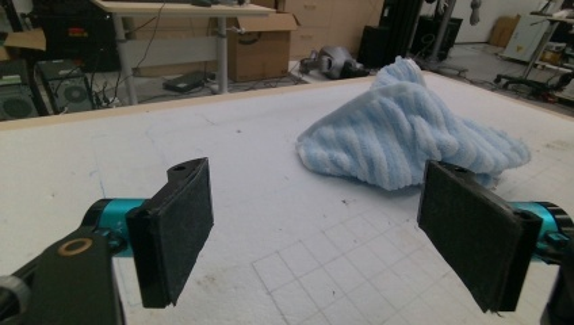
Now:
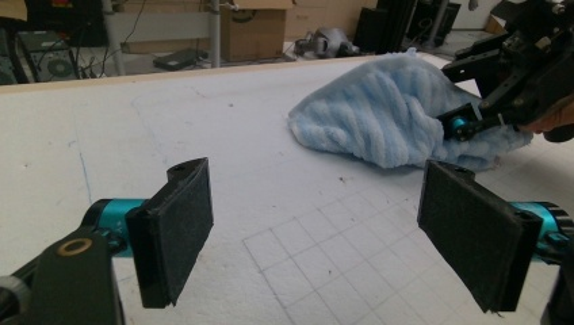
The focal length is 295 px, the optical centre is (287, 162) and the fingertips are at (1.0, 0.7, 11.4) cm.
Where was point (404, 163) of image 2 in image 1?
[407, 184]
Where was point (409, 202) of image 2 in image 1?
[410, 223]
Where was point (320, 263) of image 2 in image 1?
[324, 284]
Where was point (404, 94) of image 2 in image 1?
[408, 115]
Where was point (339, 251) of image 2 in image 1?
[342, 272]
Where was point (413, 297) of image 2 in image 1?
[413, 316]
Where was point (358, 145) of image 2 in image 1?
[361, 169]
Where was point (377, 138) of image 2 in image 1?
[379, 162]
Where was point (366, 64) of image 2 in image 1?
[369, 91]
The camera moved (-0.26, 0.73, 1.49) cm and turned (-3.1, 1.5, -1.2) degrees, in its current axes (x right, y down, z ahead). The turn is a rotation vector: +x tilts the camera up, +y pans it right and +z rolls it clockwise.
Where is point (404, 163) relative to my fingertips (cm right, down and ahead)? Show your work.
In image 1: (407, 184)
Lens distortion: small
Corrected for the turn = (407, 184) rotated by (3.1, -1.5, 1.2) degrees = (397, 170)
Parallax in x = 397 - 404 = -7 px, too small to triangulate
Depth by eye ≈ 24.9 cm
Right of the camera = (x - centre x) · depth / focal length = (404 - 287) · 24.9 / 295 = 9.9 cm
Down from the camera = (y - centre y) · depth / focal length = (163 - 162) · 24.9 / 295 = 0.1 cm
Offset = (right, down, depth) - fingertips = (9.9, 0.1, 24.9) - (1.0, 0.7, 11.4) = (8.9, -0.6, 13.5) cm
If I closed now, would that point be between the fingertips? no
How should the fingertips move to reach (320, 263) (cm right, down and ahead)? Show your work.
In image 1: (324, 284)
Lens distortion: small
Corrected for the turn = (324, 284) rotated by (3.1, -1.5, 1.2) degrees = (313, 266)
Parallax in x = 313 - 320 = -7 px, too small to triangulate
Depth by eye ≈ 17.3 cm
Right of the camera = (x - centre x) · depth / focal length = (320 - 287) · 17.3 / 295 = 1.9 cm
Down from the camera = (y - centre y) · depth / focal length = (263 - 162) · 17.3 / 295 = 5.9 cm
Offset = (right, down, depth) - fingertips = (1.9, 5.9, 17.3) - (1.0, 0.7, 11.4) = (0.9, 5.2, 5.9) cm
If I closed now, would that point be between the fingertips? no
